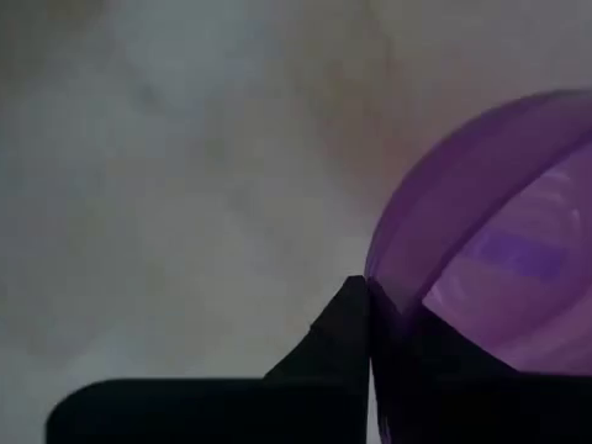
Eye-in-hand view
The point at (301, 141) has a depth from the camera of 15.2cm.
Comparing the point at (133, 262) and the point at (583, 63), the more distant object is the point at (133, 262).
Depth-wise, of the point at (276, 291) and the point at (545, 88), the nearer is the point at (545, 88).
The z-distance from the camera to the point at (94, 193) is 16.3cm.
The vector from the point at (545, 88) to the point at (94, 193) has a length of 17.8cm.
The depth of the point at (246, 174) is 15.8cm.
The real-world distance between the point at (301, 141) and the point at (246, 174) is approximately 2.6cm.
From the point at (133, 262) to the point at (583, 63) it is 19.5cm.
